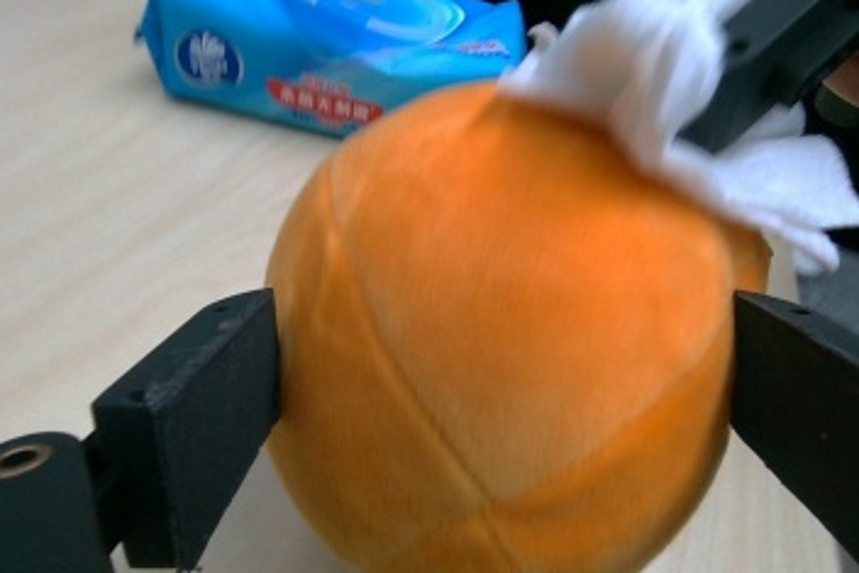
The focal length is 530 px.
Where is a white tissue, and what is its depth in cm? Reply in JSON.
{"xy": [628, 69], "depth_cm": 7.8}
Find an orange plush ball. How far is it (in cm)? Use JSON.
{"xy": [503, 279], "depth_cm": 7.4}
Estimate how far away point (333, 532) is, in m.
0.083
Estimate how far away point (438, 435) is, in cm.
7.1
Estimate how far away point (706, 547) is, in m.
0.174
